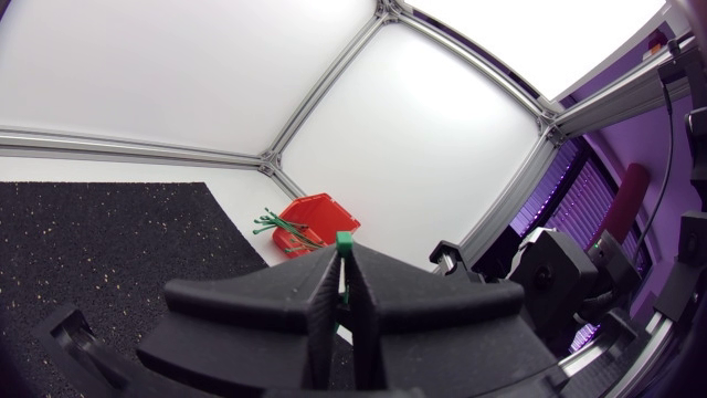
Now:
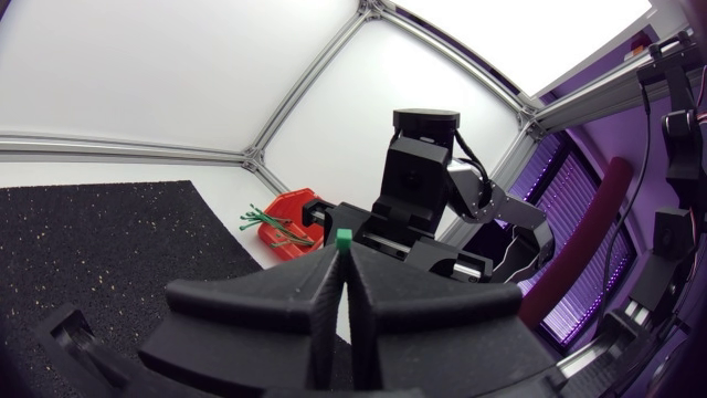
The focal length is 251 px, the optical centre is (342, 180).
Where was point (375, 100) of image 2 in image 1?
[393, 104]
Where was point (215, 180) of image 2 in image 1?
[230, 183]
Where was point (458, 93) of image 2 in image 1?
[478, 97]
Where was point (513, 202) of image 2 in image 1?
moved
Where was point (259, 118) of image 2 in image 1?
[276, 122]
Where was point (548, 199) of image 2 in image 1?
[566, 207]
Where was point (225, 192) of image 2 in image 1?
[240, 196]
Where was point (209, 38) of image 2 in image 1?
[224, 39]
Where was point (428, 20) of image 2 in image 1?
[445, 22]
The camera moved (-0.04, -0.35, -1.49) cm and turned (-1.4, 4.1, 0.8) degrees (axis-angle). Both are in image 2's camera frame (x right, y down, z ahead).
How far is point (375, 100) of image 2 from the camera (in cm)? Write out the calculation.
Same point in image 1: (393, 104)
Lens distortion: small
Without the rotation = (393, 104) rotated by (1.4, -4.1, -0.8) degrees = (374, 98)
Disparity in y = 98 − 100 = -2 px, too small to triangulate
Depth by eye ≈ 81.3 cm
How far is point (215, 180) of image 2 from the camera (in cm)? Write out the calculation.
Same point in image 1: (230, 183)
Lens distortion: too large to triangulate
Depth by eye ≈ 66.0 cm
